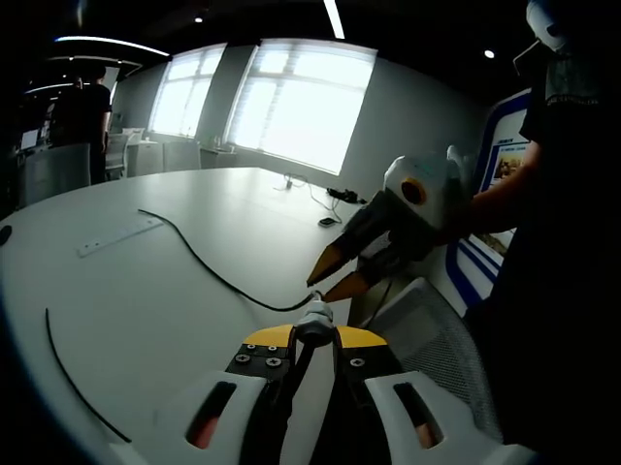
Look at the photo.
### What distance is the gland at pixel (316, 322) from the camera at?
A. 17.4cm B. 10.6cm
B. 10.6cm

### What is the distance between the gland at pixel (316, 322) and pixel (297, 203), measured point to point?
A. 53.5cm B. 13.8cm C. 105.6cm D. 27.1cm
C. 105.6cm

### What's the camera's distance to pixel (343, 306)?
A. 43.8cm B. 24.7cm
A. 43.8cm

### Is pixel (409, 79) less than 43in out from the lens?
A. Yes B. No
B. No

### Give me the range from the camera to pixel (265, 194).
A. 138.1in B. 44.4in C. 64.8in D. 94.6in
B. 44.4in

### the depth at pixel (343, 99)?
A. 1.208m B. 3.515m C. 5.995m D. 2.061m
D. 2.061m

